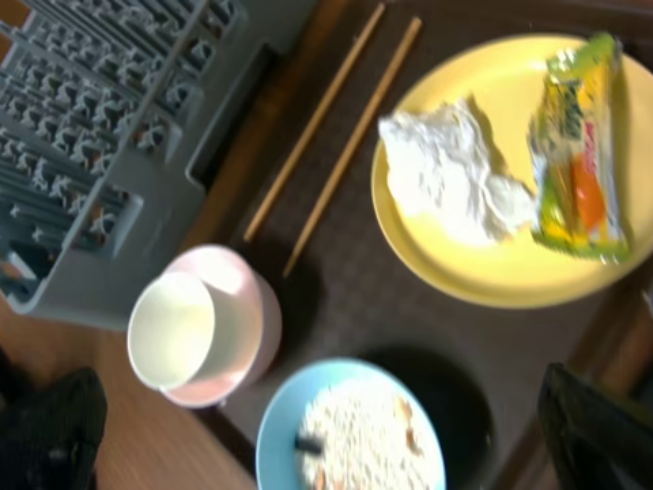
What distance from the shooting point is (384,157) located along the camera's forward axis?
0.329m

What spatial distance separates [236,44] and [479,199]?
25.2cm

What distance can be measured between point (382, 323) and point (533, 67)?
20.5 centimetres

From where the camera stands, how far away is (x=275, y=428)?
0.963ft

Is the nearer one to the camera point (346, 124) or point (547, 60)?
point (547, 60)

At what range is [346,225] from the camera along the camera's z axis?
349 mm

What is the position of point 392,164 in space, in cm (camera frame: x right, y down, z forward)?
(4.7, -5.8, 31.7)

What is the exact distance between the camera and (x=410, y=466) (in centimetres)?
28.0

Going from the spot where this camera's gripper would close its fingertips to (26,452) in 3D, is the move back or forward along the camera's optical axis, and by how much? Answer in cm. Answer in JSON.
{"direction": "back", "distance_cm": 2.3}

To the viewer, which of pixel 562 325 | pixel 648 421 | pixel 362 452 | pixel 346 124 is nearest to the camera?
pixel 648 421

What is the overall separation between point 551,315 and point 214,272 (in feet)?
0.766

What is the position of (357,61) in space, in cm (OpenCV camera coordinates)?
(2.6, -15.9, 38.3)

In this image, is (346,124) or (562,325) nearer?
(562,325)

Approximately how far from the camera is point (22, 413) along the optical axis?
7.2 centimetres

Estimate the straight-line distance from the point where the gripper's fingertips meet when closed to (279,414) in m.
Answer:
0.216

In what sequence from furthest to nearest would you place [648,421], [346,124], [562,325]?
[346,124], [562,325], [648,421]

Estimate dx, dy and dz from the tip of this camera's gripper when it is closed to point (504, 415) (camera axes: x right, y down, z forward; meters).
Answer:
(0.110, 0.068, 0.173)

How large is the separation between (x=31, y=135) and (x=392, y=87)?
0.490m

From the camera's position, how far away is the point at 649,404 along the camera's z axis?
23.9 cm

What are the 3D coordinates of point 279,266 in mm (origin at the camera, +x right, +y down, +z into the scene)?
(-39, 17, 367)

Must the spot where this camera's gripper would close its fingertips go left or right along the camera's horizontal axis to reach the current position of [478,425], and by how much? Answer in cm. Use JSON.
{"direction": "right", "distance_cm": 9.6}

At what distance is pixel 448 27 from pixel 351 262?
0.201 m

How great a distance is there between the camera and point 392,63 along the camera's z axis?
1.188 ft

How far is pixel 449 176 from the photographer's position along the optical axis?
11.60 inches

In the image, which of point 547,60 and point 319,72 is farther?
point 319,72

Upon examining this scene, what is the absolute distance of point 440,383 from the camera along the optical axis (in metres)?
0.289

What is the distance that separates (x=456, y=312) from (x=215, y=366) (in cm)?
16.2
